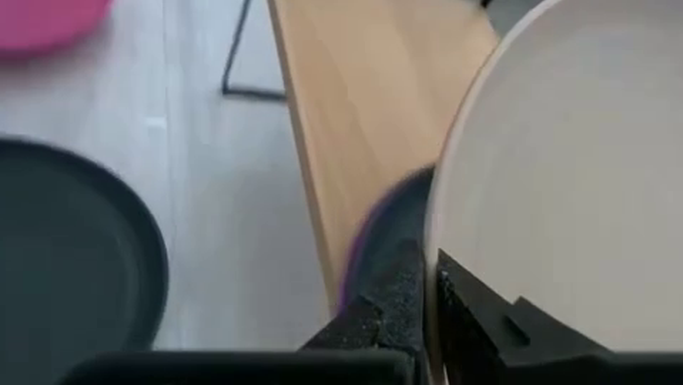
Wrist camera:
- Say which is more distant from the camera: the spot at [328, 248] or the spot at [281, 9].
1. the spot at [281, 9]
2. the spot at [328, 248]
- 1
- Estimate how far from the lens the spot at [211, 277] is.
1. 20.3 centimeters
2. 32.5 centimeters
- 2
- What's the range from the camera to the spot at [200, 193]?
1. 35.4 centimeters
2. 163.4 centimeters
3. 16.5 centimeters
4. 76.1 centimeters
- 1
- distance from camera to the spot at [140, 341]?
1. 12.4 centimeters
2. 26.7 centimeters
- 2
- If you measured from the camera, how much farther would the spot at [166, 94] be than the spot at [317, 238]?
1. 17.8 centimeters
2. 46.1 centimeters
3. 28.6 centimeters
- 1
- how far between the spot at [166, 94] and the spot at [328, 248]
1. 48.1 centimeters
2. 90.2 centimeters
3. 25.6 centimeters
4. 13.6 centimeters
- 3
